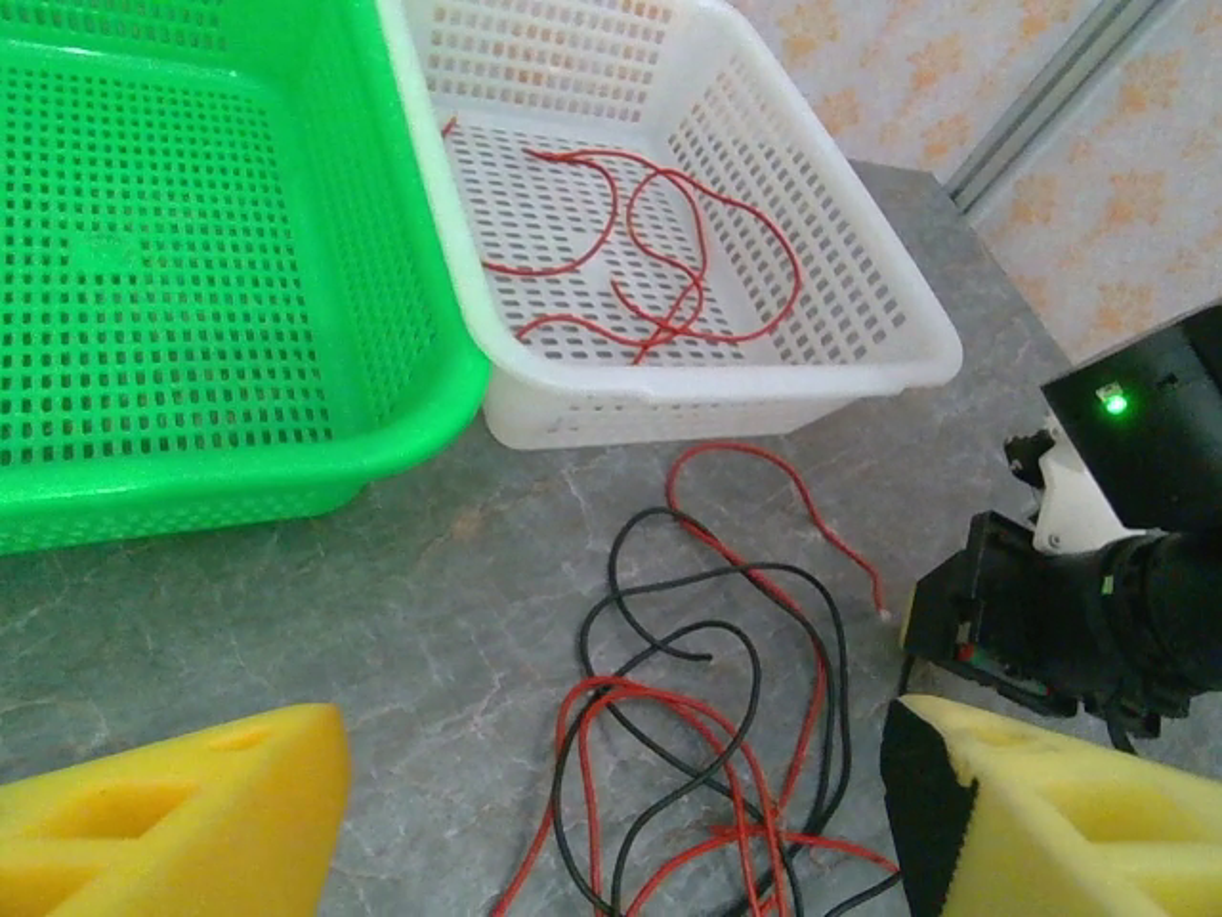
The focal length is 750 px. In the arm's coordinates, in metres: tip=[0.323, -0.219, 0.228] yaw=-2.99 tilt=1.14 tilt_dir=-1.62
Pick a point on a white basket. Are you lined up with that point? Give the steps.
White basket: at (764, 392)
Spot straight below the gripper: (367, 914)
Error right in the picture ≈ 0.112 m
Error up in the picture ≈ 0.182 m
Picture right, in the arm's axes = (cos(yaw), sin(yaw)) = (cos(-2.99), sin(-2.99)) = (-0.989, -0.151)
Picture up, in the arm's axes = (-sin(yaw), cos(yaw)) = (0.151, -0.989)
Move = error right × picture right + error up × picture up = 0.112 × (-0.989, -0.151) + 0.182 × (0.151, -0.989) = (-0.083, -0.197) m
New position = tip + move = (0.323, -0.219) + (-0.083, -0.197) = (0.240, -0.416) m
Length of the move = √((-0.083)² + (-0.197)²) = 0.214 m
Lined up (within 0.02 m)? 0.214 ≥ 0.02, so no
